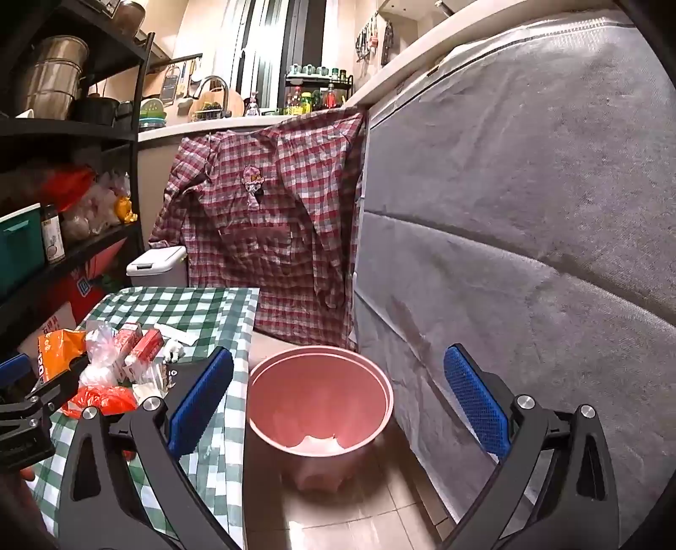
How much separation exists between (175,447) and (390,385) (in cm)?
40.3

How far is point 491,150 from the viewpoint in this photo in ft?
0.626

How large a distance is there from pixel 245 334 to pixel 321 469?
29.0cm

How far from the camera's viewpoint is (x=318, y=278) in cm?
73.7

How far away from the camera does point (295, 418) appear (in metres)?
0.530

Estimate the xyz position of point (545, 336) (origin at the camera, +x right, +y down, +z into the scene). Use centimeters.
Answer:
(15.9, 4.5, 14.7)

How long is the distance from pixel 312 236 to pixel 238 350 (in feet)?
1.266

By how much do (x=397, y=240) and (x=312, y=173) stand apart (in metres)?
0.357

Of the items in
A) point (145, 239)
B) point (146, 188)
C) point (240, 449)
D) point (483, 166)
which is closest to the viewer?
point (483, 166)

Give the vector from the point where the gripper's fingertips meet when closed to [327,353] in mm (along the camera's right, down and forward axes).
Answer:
(-22, 116, 375)

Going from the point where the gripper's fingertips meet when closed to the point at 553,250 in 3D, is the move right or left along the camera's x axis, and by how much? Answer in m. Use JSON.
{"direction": "right", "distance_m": 0.157}

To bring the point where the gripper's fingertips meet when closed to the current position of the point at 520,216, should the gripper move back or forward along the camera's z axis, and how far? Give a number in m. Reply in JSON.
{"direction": "forward", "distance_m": 0.042}

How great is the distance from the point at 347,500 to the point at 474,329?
18.52 inches

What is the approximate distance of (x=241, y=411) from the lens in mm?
304

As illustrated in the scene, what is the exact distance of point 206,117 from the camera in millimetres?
1057

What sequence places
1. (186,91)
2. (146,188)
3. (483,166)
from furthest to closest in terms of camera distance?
(186,91) → (146,188) → (483,166)

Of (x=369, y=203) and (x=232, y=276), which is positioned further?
(x=232, y=276)

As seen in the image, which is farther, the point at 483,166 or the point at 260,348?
the point at 260,348

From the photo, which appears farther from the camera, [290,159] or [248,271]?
[248,271]

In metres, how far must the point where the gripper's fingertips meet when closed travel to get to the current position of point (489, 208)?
0.192

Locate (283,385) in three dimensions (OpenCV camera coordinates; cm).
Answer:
(-11.1, 21.8, 48.7)

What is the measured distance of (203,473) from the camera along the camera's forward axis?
202 millimetres

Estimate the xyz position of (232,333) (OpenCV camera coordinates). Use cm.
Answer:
(-20.5, 10.9, 47.0)

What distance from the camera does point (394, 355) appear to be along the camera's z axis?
17.44 inches

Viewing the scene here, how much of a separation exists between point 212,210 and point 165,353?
0.624 m

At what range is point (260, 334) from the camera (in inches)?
39.09

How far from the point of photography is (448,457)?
246 millimetres
